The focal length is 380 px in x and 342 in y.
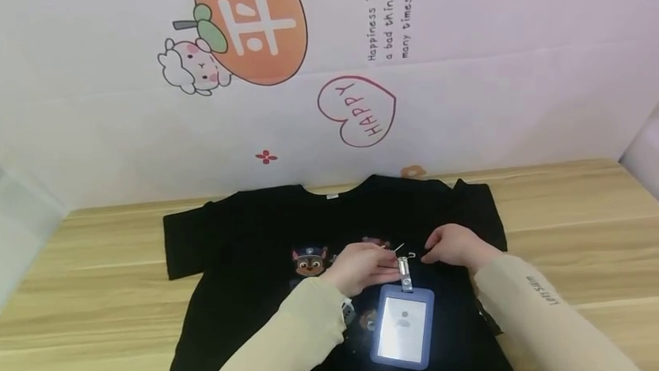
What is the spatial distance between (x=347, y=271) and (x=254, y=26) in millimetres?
335

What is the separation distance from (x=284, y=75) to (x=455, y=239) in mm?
321

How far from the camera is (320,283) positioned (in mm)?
407

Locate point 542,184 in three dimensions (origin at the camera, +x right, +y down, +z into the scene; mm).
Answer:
(361, -1, 636)

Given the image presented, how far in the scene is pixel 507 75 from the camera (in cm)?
54.0

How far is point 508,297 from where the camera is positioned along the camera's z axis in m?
0.350

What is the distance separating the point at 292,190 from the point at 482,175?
1.102ft

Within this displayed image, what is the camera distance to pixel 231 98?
550mm

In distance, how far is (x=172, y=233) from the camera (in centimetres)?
62.6

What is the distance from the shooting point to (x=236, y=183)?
67.2 centimetres

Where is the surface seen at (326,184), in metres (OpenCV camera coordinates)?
(-0.004, -0.001, 0.676)

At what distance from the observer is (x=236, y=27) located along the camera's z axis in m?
0.468

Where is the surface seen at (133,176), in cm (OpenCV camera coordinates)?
(-33.5, -1.5, 65.6)

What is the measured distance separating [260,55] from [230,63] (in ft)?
0.139

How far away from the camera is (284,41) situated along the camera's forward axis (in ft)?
1.582

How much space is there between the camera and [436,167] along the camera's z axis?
2.178 ft
